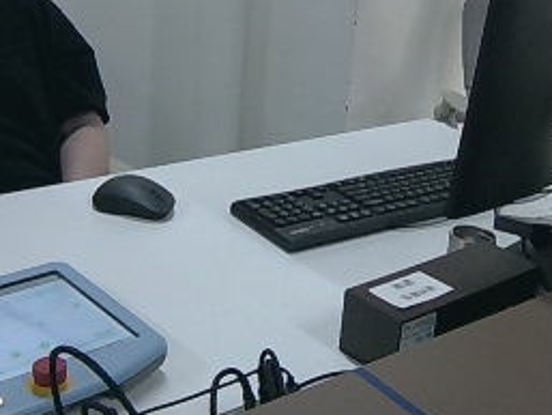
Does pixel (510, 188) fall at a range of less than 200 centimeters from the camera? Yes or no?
yes
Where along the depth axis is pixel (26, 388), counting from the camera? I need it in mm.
892 millimeters
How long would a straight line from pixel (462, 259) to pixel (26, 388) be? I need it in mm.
478 millimeters
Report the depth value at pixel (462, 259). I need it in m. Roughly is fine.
1.10 meters
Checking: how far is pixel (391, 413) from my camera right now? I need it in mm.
755 millimeters
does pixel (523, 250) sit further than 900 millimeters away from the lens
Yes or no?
yes
